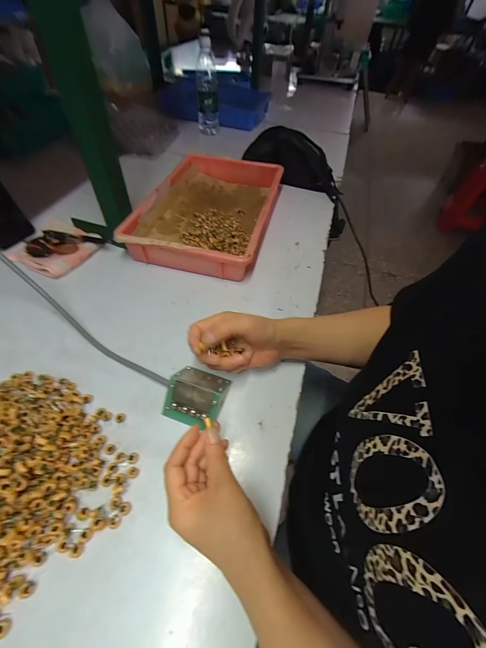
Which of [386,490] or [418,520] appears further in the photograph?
[386,490]

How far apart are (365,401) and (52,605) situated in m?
0.330

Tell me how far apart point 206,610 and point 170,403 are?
0.193 meters

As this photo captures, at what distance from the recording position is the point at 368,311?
1.316 feet

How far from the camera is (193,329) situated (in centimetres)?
32.8

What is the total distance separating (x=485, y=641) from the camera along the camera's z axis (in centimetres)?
12.2

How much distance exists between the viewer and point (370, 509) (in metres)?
0.186

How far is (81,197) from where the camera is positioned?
606mm

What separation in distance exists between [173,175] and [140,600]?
0.704 metres

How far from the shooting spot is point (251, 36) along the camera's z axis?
1629mm

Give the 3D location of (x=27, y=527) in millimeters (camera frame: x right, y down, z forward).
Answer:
(-201, 191, 252)

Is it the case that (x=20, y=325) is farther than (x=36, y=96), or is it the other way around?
(x=36, y=96)

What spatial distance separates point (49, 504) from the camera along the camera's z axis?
0.886ft

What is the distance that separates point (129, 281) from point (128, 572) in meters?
0.403

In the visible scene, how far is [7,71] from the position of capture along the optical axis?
0.798 m

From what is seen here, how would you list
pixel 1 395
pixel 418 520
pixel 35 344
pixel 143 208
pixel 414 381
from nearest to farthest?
pixel 418 520 → pixel 414 381 → pixel 1 395 → pixel 35 344 → pixel 143 208

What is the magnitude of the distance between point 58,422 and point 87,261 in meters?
0.311

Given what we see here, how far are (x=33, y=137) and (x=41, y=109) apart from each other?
0.343 feet

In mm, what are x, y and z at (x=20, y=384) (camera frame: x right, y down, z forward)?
(-294, 80, 356)

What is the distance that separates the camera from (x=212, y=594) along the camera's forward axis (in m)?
0.247

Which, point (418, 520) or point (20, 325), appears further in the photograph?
point (20, 325)

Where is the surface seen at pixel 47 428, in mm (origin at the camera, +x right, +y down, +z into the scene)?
(-220, 118, 303)

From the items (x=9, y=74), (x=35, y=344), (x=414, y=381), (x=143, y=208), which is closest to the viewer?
(x=414, y=381)
